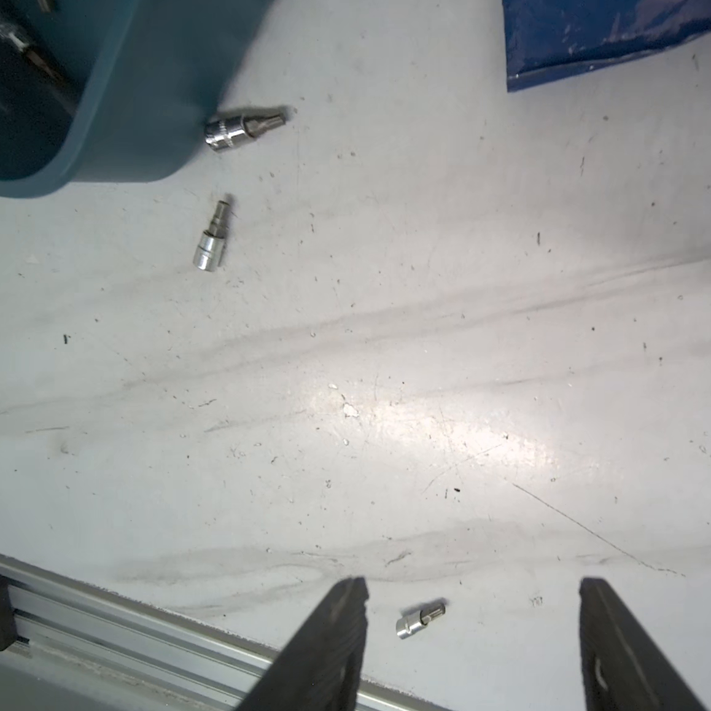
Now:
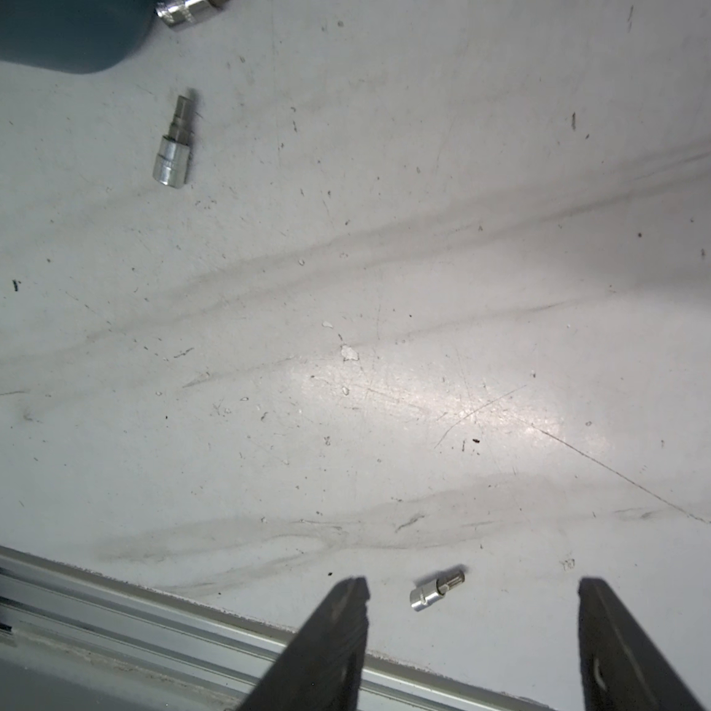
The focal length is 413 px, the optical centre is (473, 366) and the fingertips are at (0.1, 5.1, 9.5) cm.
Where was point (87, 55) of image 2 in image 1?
[148, 172]
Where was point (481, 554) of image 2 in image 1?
[460, 589]
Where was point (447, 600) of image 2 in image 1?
[429, 629]
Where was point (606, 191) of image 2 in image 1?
[565, 294]
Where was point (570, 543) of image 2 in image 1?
[538, 583]
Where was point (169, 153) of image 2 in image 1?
[207, 245]
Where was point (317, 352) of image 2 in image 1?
[323, 408]
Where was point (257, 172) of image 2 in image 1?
[279, 261]
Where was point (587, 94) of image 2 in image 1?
[549, 218]
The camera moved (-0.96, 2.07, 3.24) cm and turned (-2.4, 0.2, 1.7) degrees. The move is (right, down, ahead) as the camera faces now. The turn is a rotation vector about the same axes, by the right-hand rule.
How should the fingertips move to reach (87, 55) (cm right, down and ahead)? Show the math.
In image 1: (148, 172)
Lens distortion: small
Without the rotation = (148, 172) rotated by (2.4, -0.2, -1.7) degrees = (133, 160)
Shift in y = 160 - 55 = 105 px
Pixels from centre = 160 - 366 = -206 px
Depth = (focal length * move down - pixels from centre * move ahead) / shift = (413 * 2.07 - (-206) * 3.24) / 105 = (854.91 - (-667.44)) / 105 = 1522.35 / 105 = 14.5 cm
Right of the camera ≈ -13.6 cm
Down from the camera ≈ -10.2 cm
Offset = (right, down, depth) - fingertips = (-13.6, -10.2, 14.5) - (0.1, 5.1, 9.5) = (-13.7, -15.3, 5.0) cm
Between the fingers? no
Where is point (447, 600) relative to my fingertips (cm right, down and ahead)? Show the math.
In image 1: (429, 629)
Lens distortion: small, but non-square pixels can throw off triangulation
Depth by eye ≈ 22.8 cm
Right of the camera ≈ -1.5 cm
Down from the camera ≈ 12.0 cm
Offset = (right, down, depth) - fingertips = (-1.5, 12.0, 22.8) - (0.1, 5.1, 9.5) = (-1.6, 6.9, 13.3) cm
Between the fingers? no
